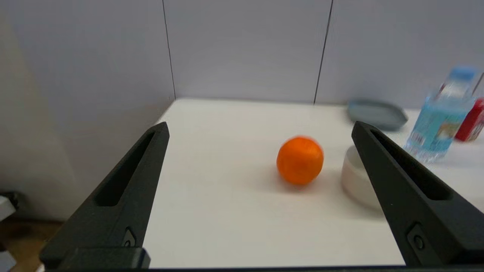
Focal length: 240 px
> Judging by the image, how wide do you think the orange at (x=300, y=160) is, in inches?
Around 2.8 in, I'd say.
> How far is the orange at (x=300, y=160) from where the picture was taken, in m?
0.370 m, roughly.
